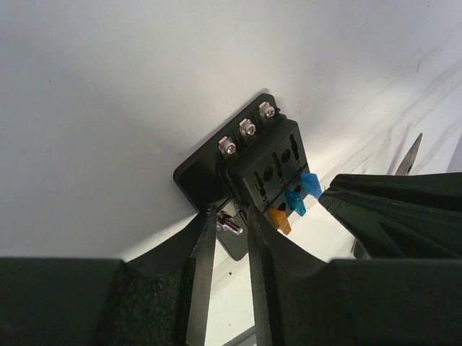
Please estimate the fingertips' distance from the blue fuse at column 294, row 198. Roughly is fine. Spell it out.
forty-eight millimetres
